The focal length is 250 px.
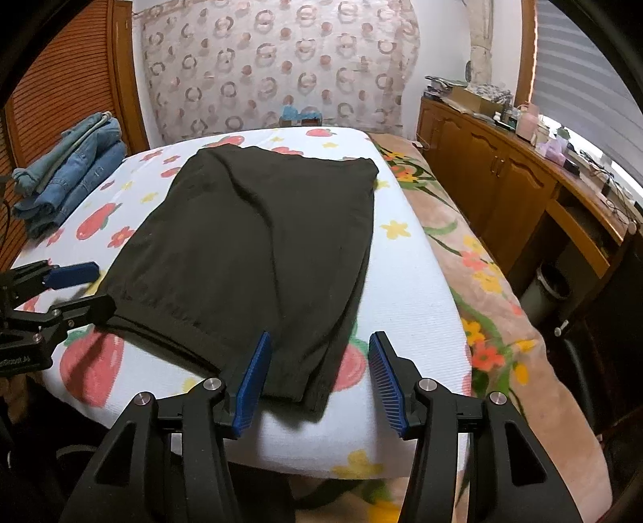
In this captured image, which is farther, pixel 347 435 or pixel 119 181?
pixel 119 181

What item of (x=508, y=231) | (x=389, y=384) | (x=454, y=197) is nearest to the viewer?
(x=389, y=384)

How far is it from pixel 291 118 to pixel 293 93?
23.9 cm

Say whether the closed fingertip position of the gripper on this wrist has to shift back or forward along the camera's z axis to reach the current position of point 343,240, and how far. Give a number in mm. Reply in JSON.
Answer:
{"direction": "forward", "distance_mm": 56}

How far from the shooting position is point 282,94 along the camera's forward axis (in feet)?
5.26

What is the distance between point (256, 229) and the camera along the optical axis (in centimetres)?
19.2

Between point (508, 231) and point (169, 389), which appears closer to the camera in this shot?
point (169, 389)

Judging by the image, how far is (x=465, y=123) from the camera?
1162mm

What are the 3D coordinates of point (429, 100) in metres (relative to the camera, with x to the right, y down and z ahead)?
(0.874, -1.393, 1.474)

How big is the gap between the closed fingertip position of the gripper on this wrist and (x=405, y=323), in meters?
0.06

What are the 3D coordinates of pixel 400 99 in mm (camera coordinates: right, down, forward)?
(664, -1438, 1589)

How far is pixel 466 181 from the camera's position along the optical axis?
1290 millimetres

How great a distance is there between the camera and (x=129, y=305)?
138mm

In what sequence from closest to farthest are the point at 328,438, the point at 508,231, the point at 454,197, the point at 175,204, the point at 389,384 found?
the point at 389,384
the point at 328,438
the point at 175,204
the point at 508,231
the point at 454,197

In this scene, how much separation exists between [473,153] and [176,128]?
2323 mm

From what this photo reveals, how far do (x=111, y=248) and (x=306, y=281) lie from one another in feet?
0.70

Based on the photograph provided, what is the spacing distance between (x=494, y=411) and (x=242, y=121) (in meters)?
2.26

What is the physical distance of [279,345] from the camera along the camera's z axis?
0.13m

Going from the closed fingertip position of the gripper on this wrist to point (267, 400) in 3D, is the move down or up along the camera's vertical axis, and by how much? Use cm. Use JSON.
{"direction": "down", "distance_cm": 2.6}

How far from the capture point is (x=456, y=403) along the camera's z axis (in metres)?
0.07

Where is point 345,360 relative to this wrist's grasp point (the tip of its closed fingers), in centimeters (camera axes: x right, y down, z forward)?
(1.4, 0.8, 0.4)

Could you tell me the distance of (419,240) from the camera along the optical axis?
198 mm

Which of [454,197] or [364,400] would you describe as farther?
[454,197]

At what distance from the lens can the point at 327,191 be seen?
0.746 ft

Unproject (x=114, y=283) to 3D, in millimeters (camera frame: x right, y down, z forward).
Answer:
(-157, 4, 149)

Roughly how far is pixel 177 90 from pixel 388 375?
7.969 ft

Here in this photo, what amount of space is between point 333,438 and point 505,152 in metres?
1.43
